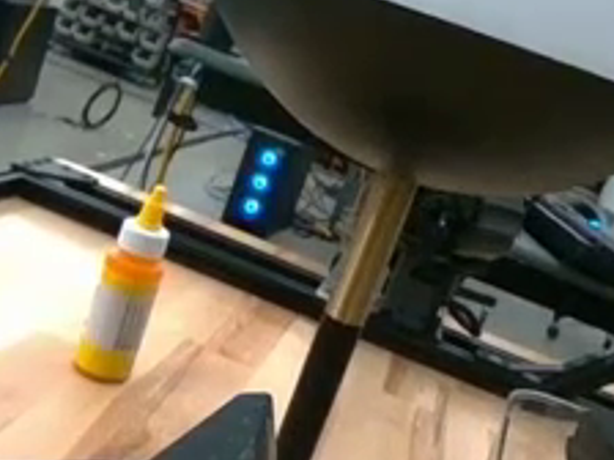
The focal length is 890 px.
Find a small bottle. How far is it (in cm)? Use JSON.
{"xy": [132, 272], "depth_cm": 55.0}
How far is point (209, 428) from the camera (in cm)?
9.4
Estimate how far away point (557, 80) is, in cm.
24.7
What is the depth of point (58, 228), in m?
0.80
